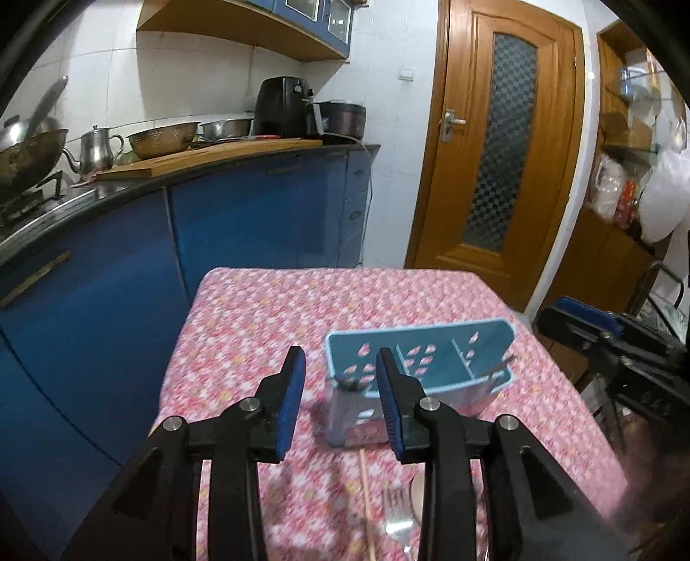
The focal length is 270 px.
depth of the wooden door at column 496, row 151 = 108.0 cm.
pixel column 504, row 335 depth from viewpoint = 24.4 cm.
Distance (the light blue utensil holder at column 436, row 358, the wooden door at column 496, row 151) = 133.1 cm.
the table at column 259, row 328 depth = 35.5 cm.
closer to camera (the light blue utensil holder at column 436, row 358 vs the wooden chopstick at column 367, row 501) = The wooden chopstick.
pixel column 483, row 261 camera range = 140.3 cm.
